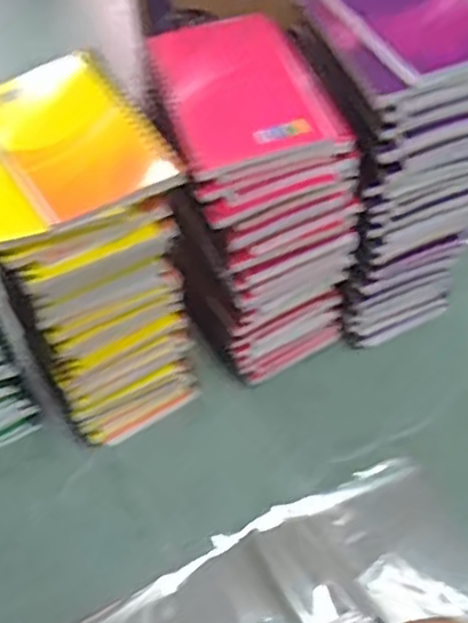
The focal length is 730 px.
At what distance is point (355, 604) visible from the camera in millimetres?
464

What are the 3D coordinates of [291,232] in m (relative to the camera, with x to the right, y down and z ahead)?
(0.037, -0.049, 0.474)

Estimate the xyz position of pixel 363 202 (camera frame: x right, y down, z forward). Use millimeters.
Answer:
(85, -70, 490)

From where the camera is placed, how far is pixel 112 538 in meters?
0.507

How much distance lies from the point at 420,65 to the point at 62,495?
1.269ft

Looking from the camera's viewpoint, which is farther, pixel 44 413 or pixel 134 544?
pixel 44 413

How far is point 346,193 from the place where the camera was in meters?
0.469

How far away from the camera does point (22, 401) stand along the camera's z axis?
0.536 metres

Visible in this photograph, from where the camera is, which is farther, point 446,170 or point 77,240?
point 446,170

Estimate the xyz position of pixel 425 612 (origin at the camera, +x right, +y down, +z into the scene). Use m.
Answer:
(0.127, 0.199, 0.457)

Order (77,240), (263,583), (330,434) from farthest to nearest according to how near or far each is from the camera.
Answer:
(330,434), (263,583), (77,240)

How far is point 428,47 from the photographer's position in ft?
1.632

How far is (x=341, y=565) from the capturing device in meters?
0.474

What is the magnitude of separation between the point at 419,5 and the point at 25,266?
0.300 metres

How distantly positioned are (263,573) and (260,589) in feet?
0.035

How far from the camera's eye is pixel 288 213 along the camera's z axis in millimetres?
455

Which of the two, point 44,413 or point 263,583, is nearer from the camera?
point 263,583

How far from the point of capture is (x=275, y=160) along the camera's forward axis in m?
0.418

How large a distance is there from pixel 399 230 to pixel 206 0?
40.4cm

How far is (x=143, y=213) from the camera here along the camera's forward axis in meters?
0.434

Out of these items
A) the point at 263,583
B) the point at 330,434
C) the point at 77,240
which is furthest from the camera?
the point at 330,434

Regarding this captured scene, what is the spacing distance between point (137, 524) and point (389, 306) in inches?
10.18

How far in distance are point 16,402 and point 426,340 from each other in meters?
0.328
